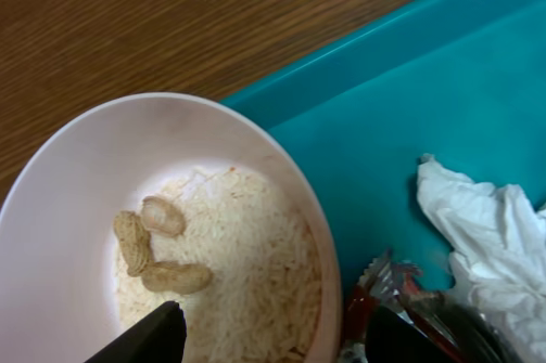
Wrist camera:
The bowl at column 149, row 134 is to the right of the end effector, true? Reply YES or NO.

NO.

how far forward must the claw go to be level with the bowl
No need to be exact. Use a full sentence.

The approach-axis offset between the TCP and the bowl is 0.05 meters.

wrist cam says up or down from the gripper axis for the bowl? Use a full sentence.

In this camera frame, the fingers aim at the bowl once they move up.

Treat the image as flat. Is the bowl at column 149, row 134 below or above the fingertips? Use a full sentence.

The bowl at column 149, row 134 appears above the fingertips in the image.

